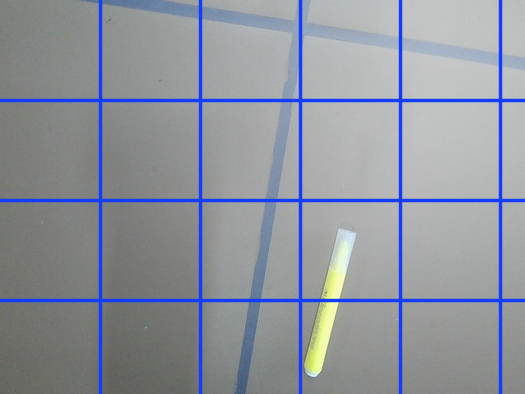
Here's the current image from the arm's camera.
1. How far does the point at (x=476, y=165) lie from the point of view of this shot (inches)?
12.7
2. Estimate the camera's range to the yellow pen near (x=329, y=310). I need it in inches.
13.2
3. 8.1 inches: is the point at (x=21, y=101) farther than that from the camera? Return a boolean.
True
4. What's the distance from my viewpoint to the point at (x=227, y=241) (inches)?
13.1
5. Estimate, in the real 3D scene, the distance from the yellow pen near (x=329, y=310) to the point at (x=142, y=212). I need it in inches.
7.3
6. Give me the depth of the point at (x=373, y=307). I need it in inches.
13.3
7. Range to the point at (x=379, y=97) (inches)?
12.6
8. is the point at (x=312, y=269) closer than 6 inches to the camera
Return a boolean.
False
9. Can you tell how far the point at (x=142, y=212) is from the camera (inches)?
13.1
